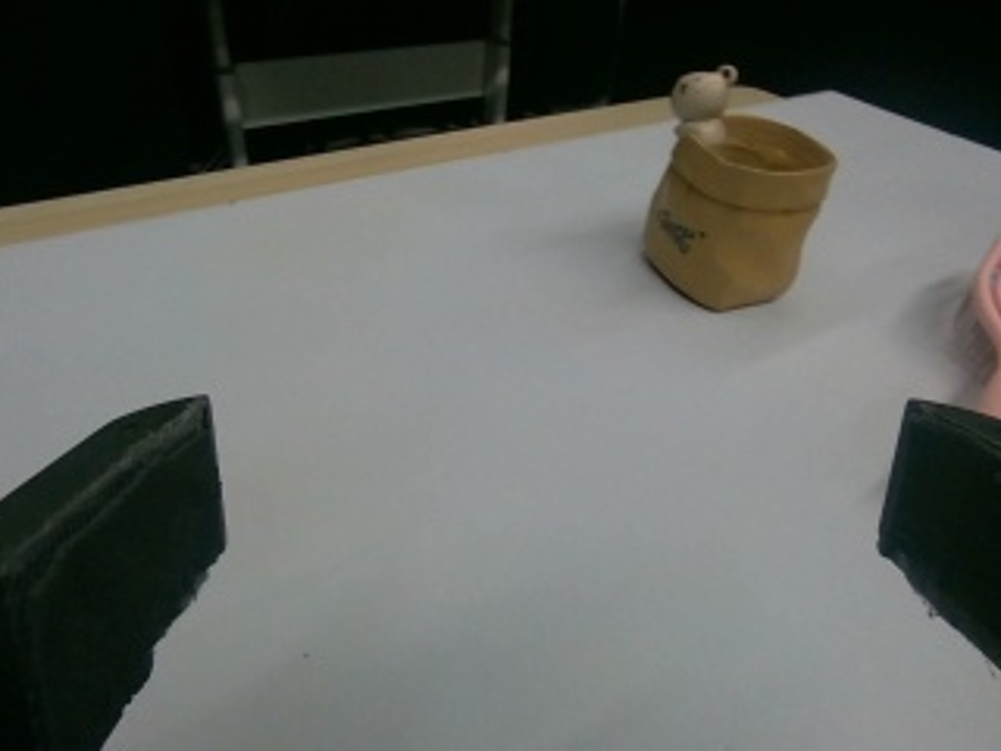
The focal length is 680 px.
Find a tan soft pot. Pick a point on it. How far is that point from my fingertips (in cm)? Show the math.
Where the fingertips would meet: at (549, 420), depth: about 11.4 cm
Tan soft pot: at (742, 189), depth: about 31.0 cm
Forward = object depth - fingertip depth = 31.0 - 11.4 = 19.6 cm
Right of the fingertips: about 10.5 cm
Down from the fingertips: about -9.3 cm
Straight-line distance = sqrt(forward^2 + right^2 + down^2) = sqrt(19.6^2 + 10.5^2 + (-9.3)^2) = 24.1 cm
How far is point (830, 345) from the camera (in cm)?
33.8
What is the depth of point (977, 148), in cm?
57.1
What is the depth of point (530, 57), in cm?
196.0
